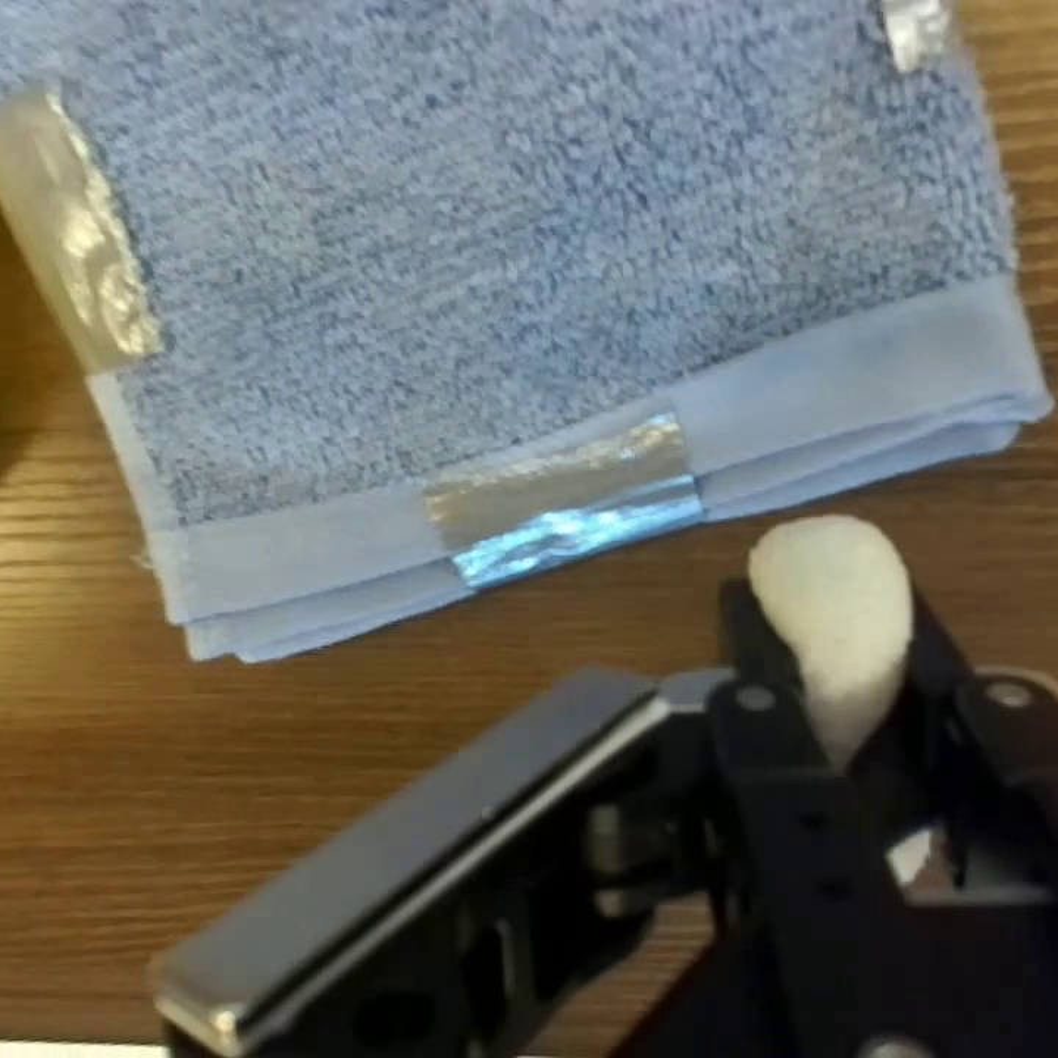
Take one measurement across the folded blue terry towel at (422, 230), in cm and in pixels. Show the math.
Real span ≈ 16.8 cm
Edge pixels: (66, 334), (975, 69)
Span in pixels = sqrt((975 - 66)^2 + (334 - 69)^2) = 947 px
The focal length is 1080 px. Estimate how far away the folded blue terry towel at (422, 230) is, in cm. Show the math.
Depth = focal length * real span / span in pixels = 1080 * 16.8 / 947 = 19.2 cm
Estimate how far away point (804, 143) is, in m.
0.181
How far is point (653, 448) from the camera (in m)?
0.203
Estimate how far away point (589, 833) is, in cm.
11.0
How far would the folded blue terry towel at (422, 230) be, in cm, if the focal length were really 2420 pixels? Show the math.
Depth = focal length * real span / span in pixels = 2420 * 16.8 / 947 = 42.9 cm
